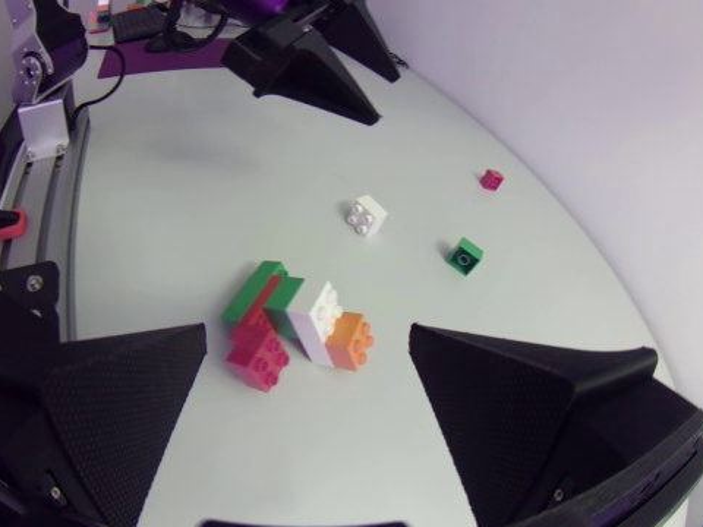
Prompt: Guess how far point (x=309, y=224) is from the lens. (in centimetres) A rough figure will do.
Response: That's 35 centimetres.

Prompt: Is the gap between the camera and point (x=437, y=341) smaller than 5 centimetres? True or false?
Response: false

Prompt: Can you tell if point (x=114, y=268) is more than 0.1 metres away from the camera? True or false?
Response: true

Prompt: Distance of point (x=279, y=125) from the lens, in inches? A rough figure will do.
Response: About 18 inches.

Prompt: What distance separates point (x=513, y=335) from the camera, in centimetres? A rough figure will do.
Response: Maybe 35 centimetres.

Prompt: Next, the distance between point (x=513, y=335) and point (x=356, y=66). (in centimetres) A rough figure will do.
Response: The distance is about 77 centimetres.

